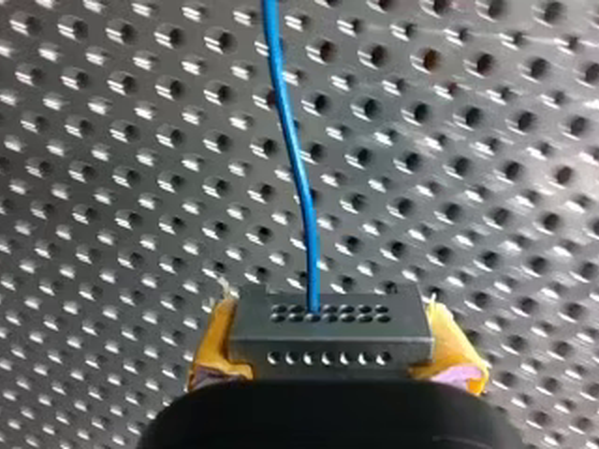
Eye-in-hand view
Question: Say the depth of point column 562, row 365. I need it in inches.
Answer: 10.0 in or so.

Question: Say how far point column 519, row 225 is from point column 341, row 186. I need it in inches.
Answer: That's roughly 3.0 in.

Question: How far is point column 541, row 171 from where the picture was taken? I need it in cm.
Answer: It's 22.4 cm away.

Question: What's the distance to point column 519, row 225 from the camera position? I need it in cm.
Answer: Depth: 23.3 cm.

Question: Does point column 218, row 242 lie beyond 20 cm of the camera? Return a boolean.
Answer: True

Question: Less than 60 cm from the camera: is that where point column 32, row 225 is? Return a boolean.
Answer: True

